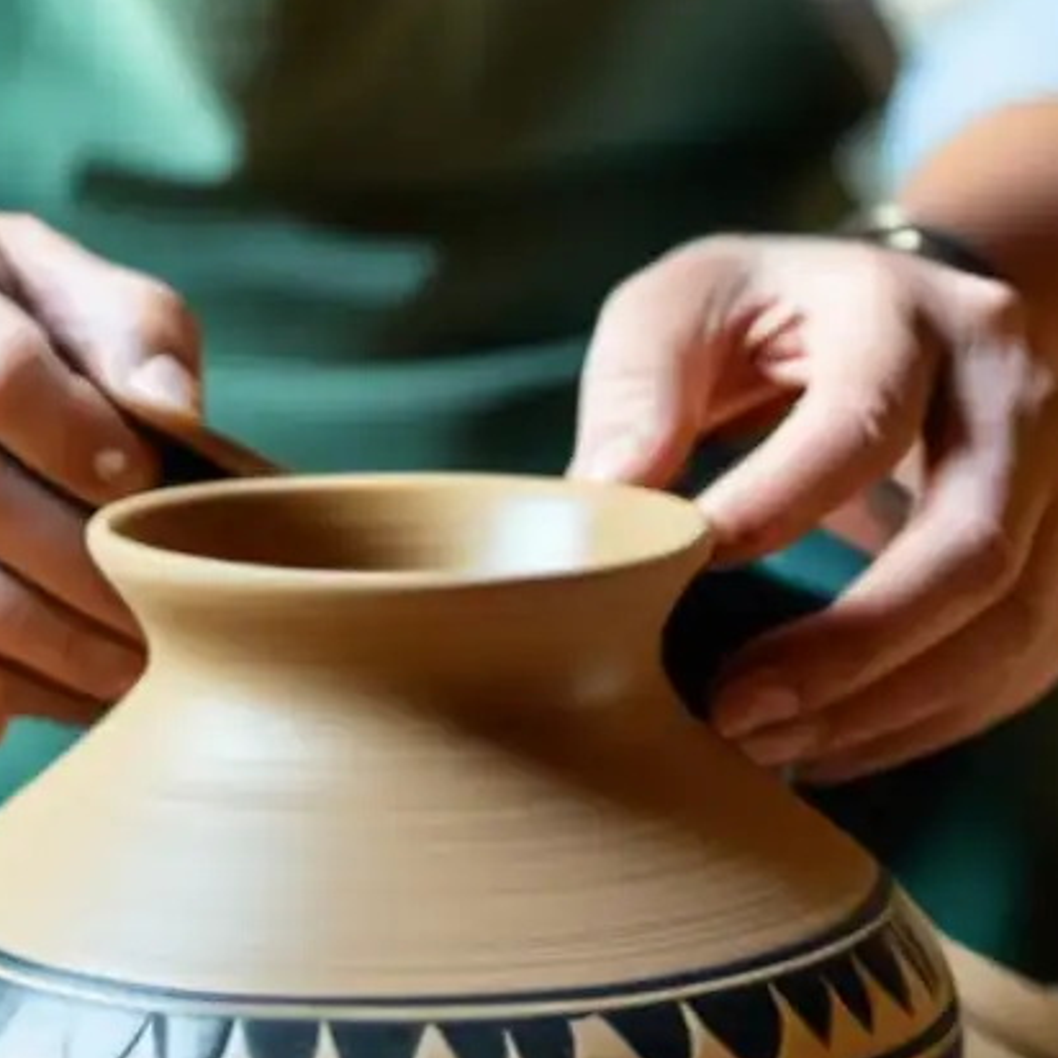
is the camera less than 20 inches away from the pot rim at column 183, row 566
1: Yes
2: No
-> 2
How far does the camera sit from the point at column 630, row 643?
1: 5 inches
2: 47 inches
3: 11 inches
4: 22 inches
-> 2
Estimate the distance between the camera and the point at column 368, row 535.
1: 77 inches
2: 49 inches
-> 2
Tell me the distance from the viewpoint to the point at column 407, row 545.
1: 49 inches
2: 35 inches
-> 1
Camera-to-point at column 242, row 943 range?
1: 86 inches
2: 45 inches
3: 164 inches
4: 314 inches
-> 2
